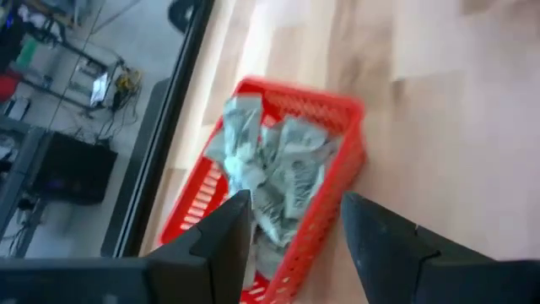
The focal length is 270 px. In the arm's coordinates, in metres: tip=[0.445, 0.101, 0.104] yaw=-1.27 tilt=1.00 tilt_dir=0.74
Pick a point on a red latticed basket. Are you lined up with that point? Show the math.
Red latticed basket: at (334, 109)
Where the gripper would land if lowered straight down: (369, 243)
Gap right in the picture ~ 0.008 m, ignoring height (the point only appears left of the landing spot because of the viewpoint)
Gap up in the picture ~ 0.070 m
Picture right, in the arm's axes = (cos(yaw), sin(yaw)) = (cos(-1.27), sin(-1.27)) = (0.296, -0.955)
Picture up, in the arm's axes = (-sin(yaw), cos(yaw)) = (0.955, 0.296)
Move = gap right * picture right + gap up * picture up = 0.008 * (0.296, -0.955) + 0.070 * (0.955, 0.296) = (0.069, 0.013) m
New position = tip + move = (0.445, 0.101) + (0.069, 0.013) = (0.514, 0.114) m
Length of the move = sqrt(0.069**2 + 0.013**2) = 0.070 m
Lined up (within 0.02 m)? 0.070 >= 0.02, so no
